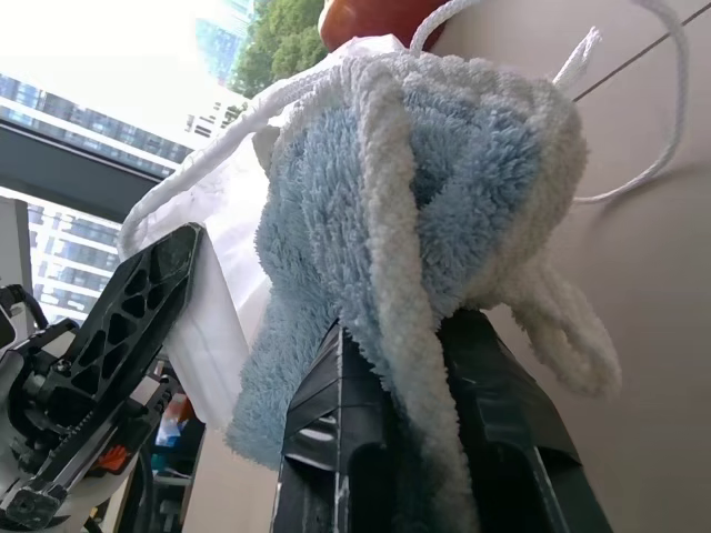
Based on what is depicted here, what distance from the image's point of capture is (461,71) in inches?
2.77

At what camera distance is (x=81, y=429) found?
15.0 cm

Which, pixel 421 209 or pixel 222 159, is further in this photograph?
pixel 222 159

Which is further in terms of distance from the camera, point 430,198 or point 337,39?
point 337,39

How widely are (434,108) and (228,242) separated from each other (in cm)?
9.7

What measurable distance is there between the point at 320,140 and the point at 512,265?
3.8 centimetres

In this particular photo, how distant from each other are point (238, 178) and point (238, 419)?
78 mm

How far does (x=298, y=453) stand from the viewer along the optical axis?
0.056 metres

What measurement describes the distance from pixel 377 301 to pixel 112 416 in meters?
0.140

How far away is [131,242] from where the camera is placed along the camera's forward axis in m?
0.170

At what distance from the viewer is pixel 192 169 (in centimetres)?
14.4

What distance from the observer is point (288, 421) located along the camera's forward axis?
6.0 cm

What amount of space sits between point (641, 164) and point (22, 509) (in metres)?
0.228

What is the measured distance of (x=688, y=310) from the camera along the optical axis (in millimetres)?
111

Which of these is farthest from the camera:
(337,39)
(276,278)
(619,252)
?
(337,39)

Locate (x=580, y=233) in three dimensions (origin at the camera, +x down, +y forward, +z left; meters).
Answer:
(-0.012, 0.147, -0.078)

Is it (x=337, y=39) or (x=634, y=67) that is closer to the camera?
(x=634, y=67)

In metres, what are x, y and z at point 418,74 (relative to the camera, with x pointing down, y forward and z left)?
(-0.032, 0.072, -0.011)

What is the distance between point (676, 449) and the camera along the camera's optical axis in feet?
0.343

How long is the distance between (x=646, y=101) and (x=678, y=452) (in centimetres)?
10.6

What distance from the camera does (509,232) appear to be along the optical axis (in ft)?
0.206

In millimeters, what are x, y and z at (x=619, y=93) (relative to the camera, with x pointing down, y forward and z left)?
(-60, 150, -93)

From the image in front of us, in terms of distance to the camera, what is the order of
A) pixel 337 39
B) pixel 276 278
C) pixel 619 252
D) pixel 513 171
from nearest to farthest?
pixel 513 171
pixel 276 278
pixel 619 252
pixel 337 39
